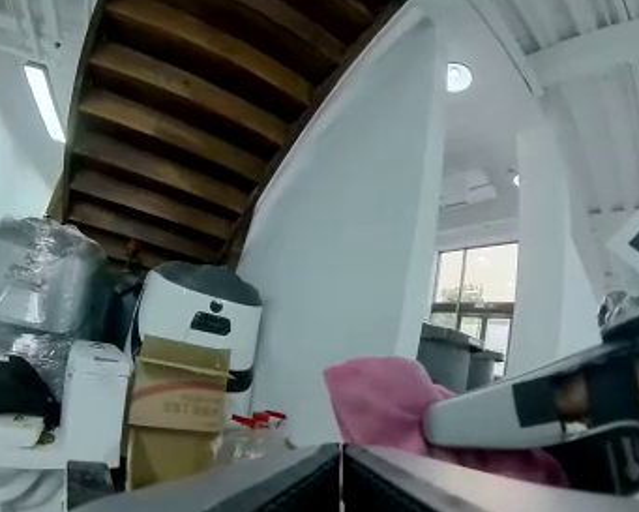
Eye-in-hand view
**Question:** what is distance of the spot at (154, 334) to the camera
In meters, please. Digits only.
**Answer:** 0.991

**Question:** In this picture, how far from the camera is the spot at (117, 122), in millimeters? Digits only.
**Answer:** 1387

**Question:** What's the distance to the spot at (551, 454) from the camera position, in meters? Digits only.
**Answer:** 0.089

